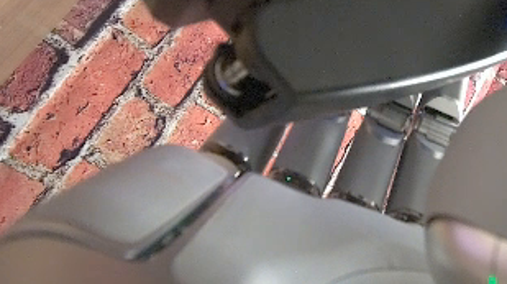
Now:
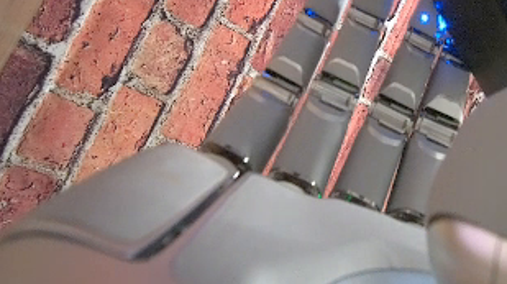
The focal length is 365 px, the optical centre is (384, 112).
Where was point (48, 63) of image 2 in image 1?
[6, 132]
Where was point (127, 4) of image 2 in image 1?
[103, 79]
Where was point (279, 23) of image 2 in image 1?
hidden
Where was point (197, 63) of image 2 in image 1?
[166, 141]
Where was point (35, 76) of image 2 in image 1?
out of view
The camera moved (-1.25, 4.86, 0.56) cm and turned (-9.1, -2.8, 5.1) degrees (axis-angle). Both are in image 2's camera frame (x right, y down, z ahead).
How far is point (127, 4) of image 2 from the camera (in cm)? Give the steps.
Same point in image 1: (103, 79)
Lens distortion: small, but non-square pixels can throw off triangulation
Depth by eye ≈ 50.4 cm
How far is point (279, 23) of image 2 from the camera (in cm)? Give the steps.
Same point in image 1: hidden, so can't triangulate
Depth by eye ≈ 60.1 cm
